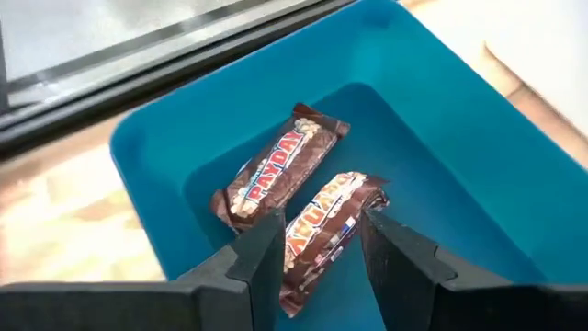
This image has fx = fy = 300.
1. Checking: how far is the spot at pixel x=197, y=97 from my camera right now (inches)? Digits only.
6.7
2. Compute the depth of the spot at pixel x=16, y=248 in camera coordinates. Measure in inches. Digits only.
7.7
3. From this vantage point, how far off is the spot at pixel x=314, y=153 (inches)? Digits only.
7.6
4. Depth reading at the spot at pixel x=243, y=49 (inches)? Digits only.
9.6
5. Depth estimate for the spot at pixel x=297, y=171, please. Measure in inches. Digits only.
7.4
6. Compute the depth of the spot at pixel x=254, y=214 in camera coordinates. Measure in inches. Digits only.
7.0
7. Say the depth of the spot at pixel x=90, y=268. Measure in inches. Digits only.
7.4
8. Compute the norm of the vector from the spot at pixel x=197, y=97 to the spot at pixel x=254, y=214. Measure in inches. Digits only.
3.0
